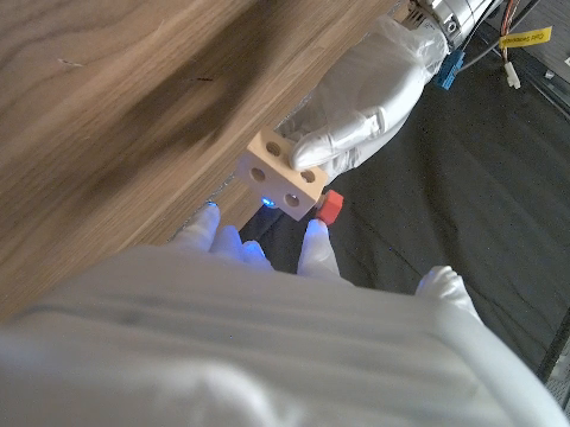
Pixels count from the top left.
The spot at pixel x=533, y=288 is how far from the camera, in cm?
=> Roughly 71 cm from the viewpoint.
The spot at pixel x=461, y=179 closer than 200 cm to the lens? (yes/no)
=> yes
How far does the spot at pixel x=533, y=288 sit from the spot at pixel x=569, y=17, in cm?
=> Approximately 166 cm.
